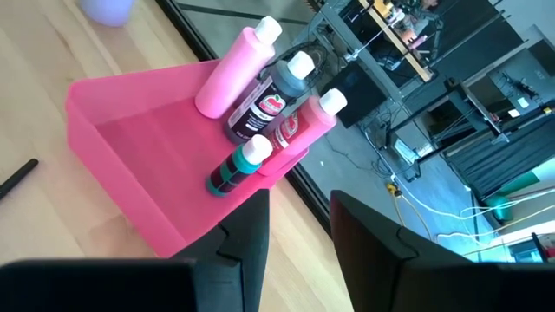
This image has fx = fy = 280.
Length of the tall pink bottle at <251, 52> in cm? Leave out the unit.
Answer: 16.3
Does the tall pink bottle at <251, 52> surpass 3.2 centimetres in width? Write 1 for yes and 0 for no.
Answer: 1
